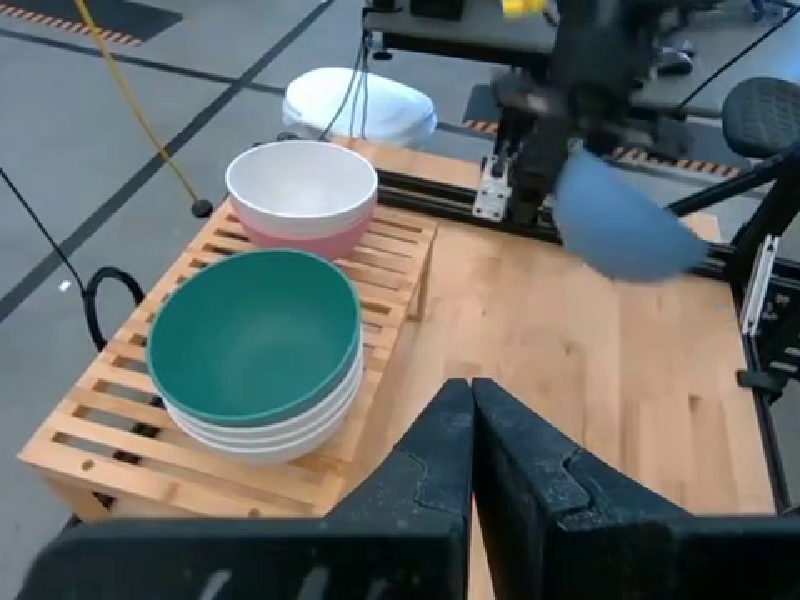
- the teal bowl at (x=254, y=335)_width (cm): 14.7
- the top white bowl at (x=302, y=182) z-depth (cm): 60.3
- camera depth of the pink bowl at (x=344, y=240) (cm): 53.9
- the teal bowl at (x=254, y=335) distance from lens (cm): 43.8
